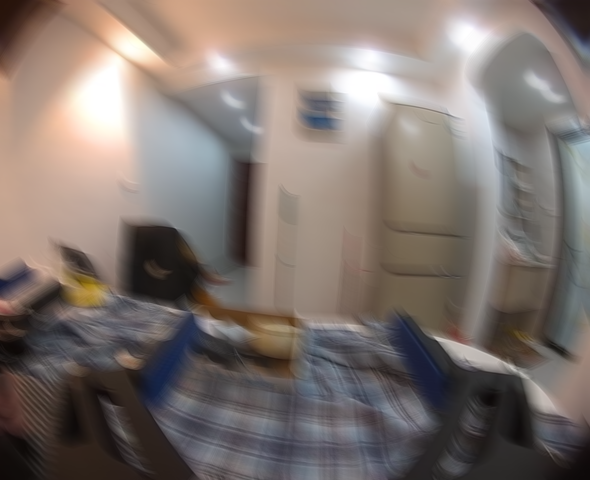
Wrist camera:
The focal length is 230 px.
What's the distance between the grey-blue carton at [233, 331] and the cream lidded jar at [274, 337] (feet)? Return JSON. {"estimate_ft": 0.3}
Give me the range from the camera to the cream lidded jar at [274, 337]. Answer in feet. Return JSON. {"estimate_ft": 1.1}
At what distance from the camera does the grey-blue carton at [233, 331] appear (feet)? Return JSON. {"estimate_ft": 1.2}
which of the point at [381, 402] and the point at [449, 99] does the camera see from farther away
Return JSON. {"estimate": "point at [449, 99]"}
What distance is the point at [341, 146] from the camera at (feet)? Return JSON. {"estimate_ft": 5.5}
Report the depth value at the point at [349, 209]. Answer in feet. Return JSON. {"estimate_ft": 5.6}
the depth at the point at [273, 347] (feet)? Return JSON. {"estimate_ft": 1.0}
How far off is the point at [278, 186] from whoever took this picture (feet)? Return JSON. {"estimate_ft": 5.8}
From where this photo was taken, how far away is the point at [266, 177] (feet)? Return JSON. {"estimate_ft": 5.8}
